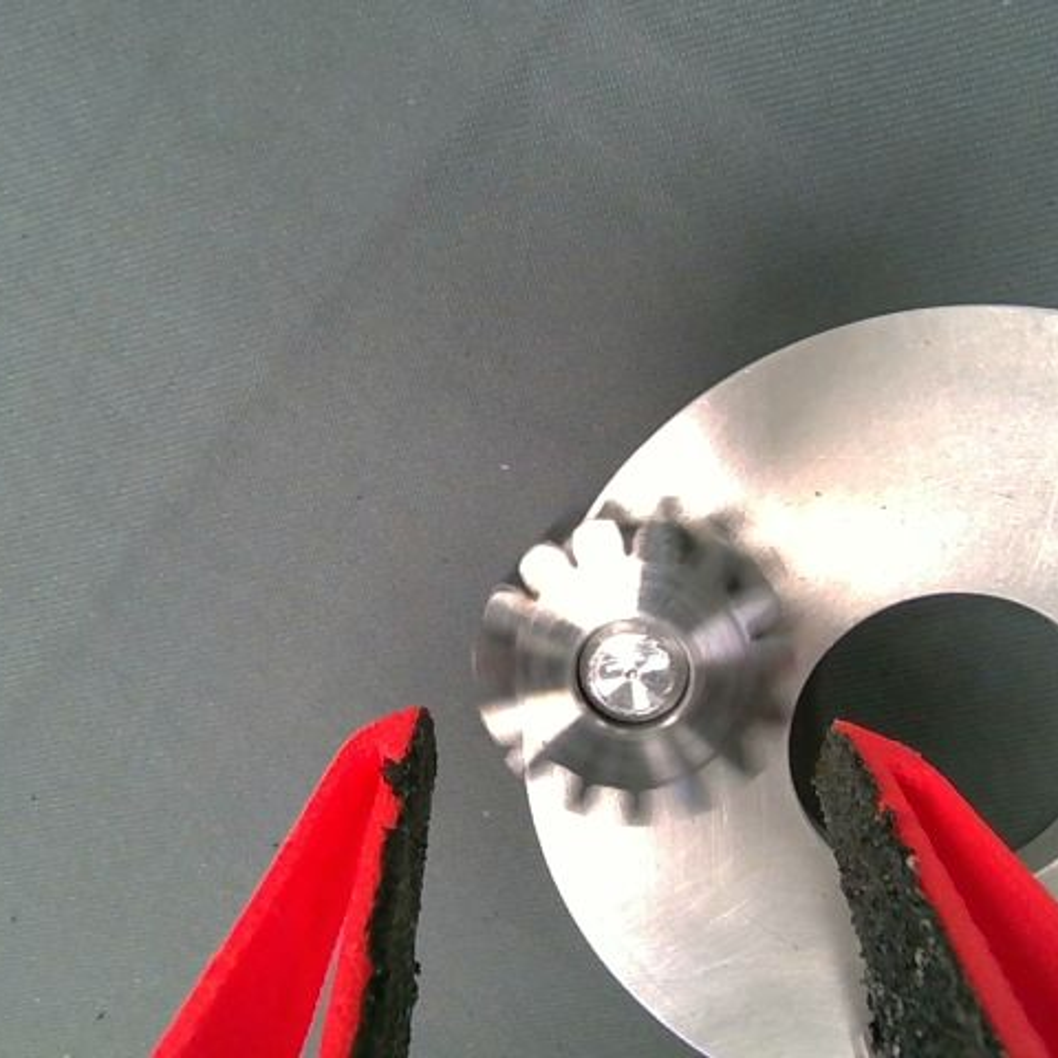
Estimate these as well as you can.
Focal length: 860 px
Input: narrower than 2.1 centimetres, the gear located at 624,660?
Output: No.
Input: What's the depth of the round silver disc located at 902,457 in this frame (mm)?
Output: 130 millimetres.
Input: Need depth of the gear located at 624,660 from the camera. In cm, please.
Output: 12.9 centimetres.
